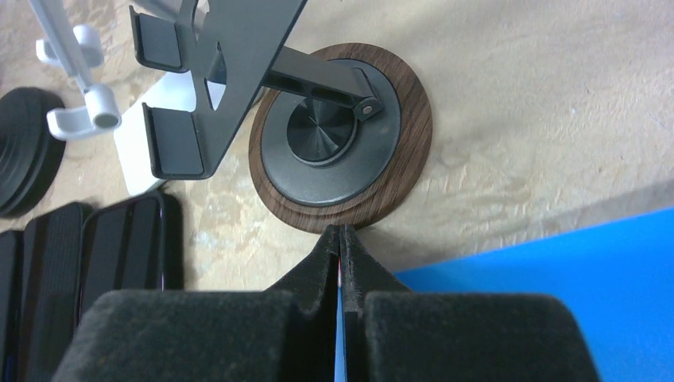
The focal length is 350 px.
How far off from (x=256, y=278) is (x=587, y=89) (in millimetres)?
161

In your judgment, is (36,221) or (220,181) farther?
(36,221)

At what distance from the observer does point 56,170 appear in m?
0.26

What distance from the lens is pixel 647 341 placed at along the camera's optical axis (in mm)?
101

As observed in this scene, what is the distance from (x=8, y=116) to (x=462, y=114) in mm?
347

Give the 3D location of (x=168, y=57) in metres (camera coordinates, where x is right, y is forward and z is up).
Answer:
(-0.077, 0.150, 0.061)

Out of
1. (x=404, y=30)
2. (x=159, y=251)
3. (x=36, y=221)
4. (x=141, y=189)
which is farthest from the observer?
(x=36, y=221)

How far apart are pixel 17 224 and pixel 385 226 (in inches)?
11.97

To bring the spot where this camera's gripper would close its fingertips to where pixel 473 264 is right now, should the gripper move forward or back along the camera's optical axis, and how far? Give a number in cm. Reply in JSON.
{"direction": "back", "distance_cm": 2.4}

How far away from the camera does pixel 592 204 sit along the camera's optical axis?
0.390 feet

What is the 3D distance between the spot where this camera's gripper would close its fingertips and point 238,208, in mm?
64

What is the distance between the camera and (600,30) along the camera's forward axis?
5.08 inches

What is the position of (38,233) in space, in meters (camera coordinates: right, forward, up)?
(-0.213, 0.238, -0.026)

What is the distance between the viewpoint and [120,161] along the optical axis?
234 mm

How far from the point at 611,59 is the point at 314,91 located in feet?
0.36

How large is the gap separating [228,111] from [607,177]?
0.423 feet

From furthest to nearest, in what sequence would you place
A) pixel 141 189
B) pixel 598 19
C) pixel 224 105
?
pixel 141 189, pixel 598 19, pixel 224 105

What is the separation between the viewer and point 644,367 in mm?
100

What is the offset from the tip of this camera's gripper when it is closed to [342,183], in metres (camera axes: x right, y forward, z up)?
(0.001, 0.002, 0.021)

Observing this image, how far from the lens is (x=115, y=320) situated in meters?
0.03

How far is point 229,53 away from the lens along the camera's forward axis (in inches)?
3.99

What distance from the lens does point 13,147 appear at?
26.1 cm

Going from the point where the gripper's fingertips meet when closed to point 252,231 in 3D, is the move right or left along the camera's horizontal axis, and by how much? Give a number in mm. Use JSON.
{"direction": "left", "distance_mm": 45}

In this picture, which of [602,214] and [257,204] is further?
[257,204]

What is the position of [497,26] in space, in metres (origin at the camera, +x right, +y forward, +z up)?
(0.065, 0.146, 0.072)

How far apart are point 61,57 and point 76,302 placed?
14.5 cm

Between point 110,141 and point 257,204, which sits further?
point 110,141
